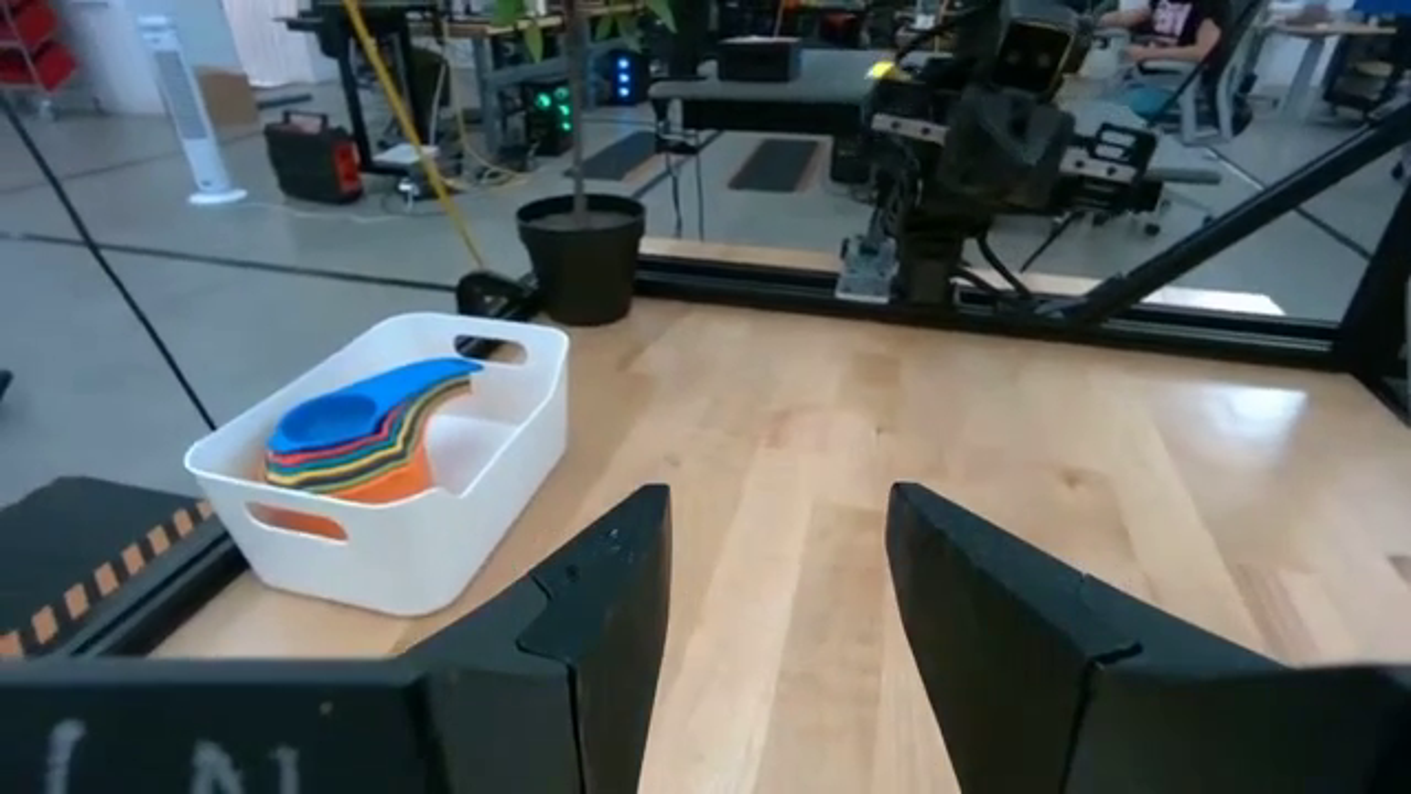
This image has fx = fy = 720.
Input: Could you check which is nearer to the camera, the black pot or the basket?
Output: basket
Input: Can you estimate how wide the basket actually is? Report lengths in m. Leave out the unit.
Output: 0.212
